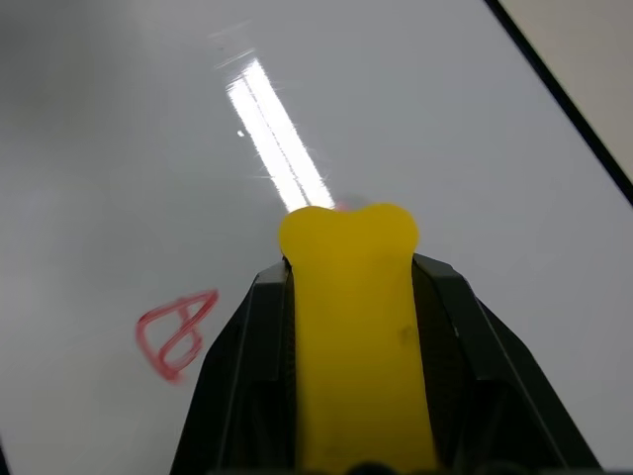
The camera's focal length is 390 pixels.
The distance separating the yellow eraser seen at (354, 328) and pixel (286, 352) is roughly 2 centimetres.
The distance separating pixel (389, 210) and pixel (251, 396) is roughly 6 centimetres.
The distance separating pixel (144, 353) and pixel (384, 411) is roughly 7 centimetres.
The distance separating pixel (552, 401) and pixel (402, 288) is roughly 3 centimetres.
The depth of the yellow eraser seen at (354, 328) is 8 centimetres.
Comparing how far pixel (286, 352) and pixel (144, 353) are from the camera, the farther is pixel (144, 353).
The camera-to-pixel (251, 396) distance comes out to 6 centimetres.
